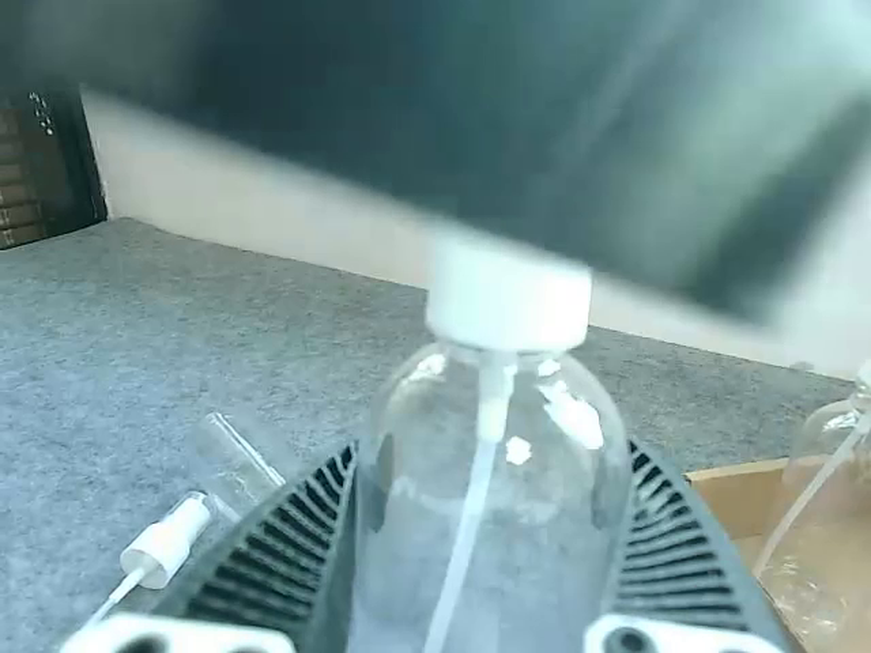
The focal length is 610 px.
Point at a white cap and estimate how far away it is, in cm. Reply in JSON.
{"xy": [504, 295], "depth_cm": 8.7}
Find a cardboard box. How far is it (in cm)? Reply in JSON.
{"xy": [739, 493], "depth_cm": 27.6}
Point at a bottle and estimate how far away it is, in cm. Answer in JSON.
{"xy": [494, 459], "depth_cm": 9.2}
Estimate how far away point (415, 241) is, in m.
0.547
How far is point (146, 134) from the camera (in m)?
0.652
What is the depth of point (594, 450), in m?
0.096
